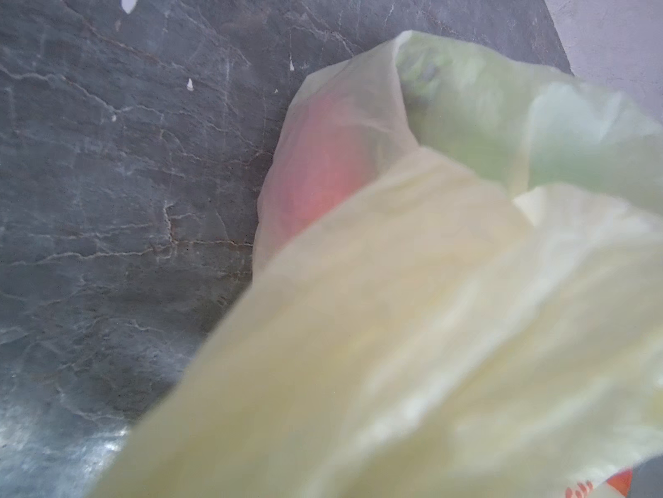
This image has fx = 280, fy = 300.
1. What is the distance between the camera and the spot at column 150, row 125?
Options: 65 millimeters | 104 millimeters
104 millimeters
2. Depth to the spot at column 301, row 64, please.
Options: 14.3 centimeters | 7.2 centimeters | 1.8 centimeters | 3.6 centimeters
14.3 centimeters
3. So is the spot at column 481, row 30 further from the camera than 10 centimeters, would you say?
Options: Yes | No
Yes
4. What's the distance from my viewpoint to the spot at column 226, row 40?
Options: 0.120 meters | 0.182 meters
0.120 meters
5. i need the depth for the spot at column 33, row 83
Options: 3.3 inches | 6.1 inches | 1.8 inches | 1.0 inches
3.3 inches
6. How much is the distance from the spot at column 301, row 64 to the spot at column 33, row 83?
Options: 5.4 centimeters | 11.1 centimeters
11.1 centimeters
